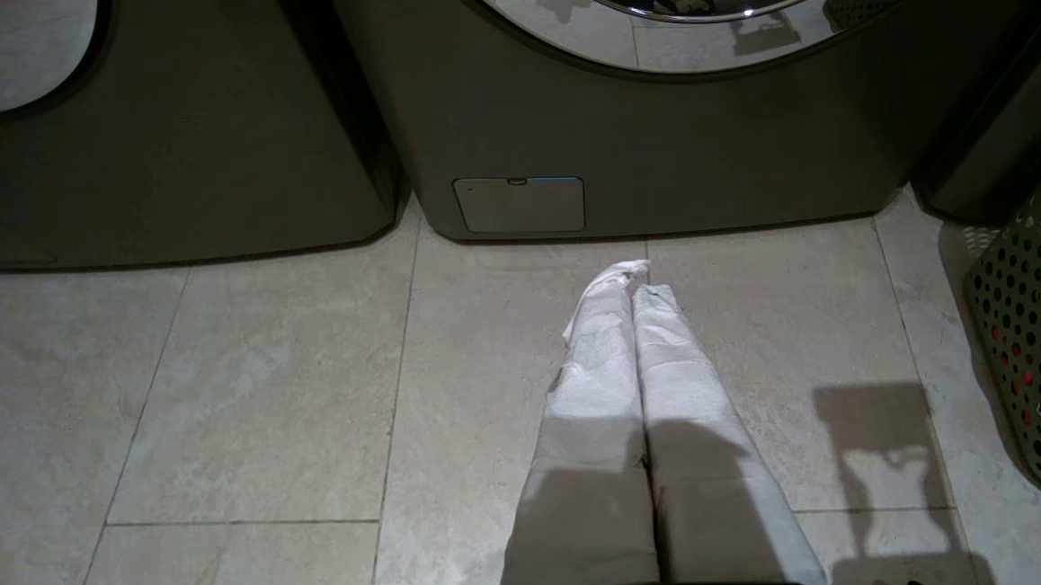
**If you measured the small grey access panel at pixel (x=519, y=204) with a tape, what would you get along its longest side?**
Around 16.1 centimetres.

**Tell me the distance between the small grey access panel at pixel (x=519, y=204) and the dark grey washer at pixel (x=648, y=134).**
Around 19.4 centimetres.

